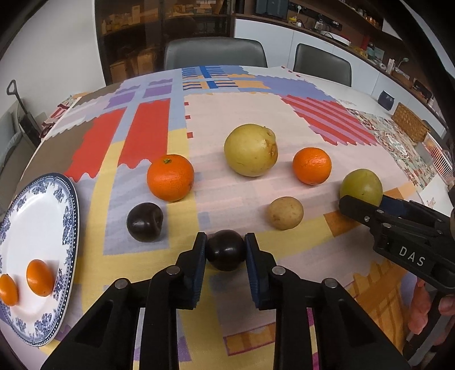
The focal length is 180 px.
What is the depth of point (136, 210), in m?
0.12
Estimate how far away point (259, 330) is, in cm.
9.1
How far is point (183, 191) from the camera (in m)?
0.14
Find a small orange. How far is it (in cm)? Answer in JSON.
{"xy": [171, 174], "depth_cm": 12.9}
